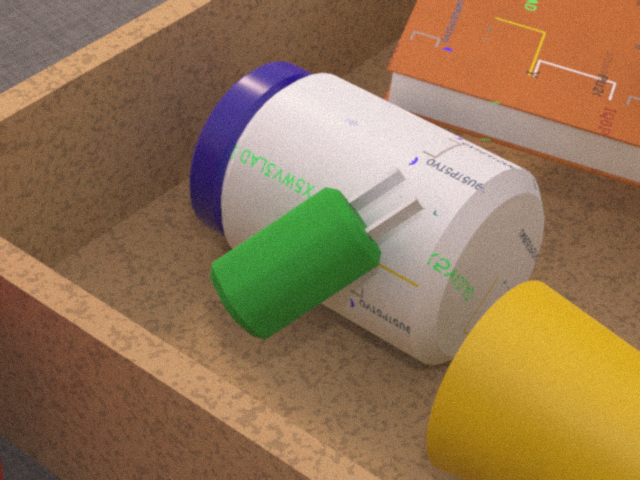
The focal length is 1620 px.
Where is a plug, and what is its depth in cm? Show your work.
Location: (305, 257)
Endpoints: (292, 209), (344, 287)
Apparent size = √((344 − 292)² + (287 − 209)²) = 94 px
Real size ≈ 2.9 cm
Distance = focal length × real size / apparent size = 1620 × 2.9 / 94 = 50.0 cm
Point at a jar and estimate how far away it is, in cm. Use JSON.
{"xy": [347, 150], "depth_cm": 52.4}
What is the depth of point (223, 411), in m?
0.429
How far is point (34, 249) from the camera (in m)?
0.568
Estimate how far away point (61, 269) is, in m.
0.580
